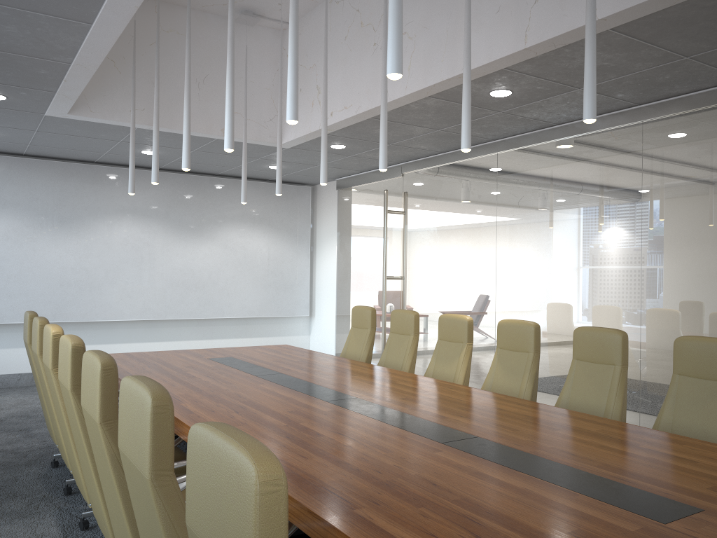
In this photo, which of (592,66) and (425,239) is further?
(425,239)

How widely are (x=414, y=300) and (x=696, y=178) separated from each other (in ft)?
14.5

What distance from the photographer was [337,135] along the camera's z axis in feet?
25.4

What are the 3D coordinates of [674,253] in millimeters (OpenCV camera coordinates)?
(3011, -150, 5913)

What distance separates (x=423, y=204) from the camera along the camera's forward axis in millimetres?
9160

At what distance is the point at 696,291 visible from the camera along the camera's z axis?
18.8 ft

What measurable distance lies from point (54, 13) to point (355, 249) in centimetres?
695

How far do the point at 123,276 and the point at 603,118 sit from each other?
24.5 ft

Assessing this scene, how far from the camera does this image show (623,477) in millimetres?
2714

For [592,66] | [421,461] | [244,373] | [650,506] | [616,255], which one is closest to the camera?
[650,506]

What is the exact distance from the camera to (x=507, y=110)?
645cm

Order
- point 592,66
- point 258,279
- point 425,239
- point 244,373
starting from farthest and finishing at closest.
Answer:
1. point 258,279
2. point 425,239
3. point 244,373
4. point 592,66

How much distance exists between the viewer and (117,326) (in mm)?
10179

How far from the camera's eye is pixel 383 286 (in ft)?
31.6

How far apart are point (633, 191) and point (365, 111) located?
9.39 feet

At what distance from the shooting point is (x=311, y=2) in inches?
290

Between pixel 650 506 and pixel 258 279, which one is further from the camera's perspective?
pixel 258 279

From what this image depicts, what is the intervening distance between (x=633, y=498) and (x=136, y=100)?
22.0 feet

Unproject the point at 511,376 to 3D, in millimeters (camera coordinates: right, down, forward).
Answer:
(1275, 896, 5176)

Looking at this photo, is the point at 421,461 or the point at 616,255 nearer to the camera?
the point at 421,461

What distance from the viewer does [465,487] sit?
255 cm

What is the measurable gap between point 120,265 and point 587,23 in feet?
27.7

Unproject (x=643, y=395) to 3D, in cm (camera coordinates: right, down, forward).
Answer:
(283, 125, 615)
